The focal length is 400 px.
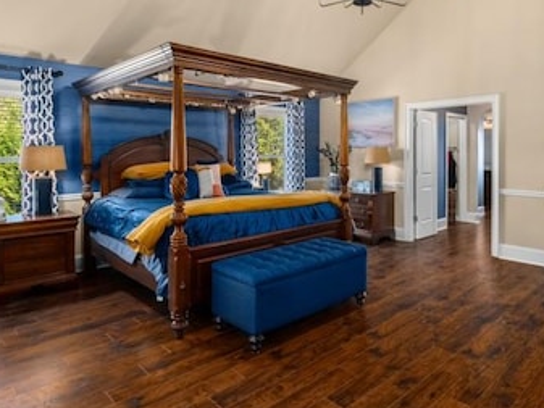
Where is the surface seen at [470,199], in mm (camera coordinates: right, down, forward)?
(4031, -122, 7699)

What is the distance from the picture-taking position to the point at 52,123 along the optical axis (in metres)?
4.53

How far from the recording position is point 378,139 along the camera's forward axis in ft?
20.1

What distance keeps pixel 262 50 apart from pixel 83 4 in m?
2.29

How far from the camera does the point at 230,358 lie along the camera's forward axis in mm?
2898

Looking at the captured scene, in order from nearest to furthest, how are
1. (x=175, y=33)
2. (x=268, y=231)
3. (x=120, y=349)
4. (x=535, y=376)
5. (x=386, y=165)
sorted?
1. (x=535, y=376)
2. (x=120, y=349)
3. (x=268, y=231)
4. (x=175, y=33)
5. (x=386, y=165)

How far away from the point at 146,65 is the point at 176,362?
2262 mm

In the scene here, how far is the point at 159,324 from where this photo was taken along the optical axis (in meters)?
3.47

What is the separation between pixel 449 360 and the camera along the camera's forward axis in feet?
8.81

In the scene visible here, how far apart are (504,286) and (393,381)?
2.21m

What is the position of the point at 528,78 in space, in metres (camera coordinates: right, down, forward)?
(3.11, -1.52, 4.35)

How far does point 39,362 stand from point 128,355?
21.5 inches

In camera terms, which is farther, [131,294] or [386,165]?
[386,165]

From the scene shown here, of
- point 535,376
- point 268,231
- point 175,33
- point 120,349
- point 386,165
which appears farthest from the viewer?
point 386,165

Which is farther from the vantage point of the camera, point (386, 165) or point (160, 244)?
point (386, 165)

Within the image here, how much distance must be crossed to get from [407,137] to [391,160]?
0.43 m

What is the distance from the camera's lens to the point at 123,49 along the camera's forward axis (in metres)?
4.74

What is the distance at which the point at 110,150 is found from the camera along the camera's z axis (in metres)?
5.11

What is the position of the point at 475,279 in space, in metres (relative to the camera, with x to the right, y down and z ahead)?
(2.20, 0.79, 4.20)

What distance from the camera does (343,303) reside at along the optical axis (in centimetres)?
376

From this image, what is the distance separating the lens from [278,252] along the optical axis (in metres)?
3.49

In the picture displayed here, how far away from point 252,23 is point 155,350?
3865mm
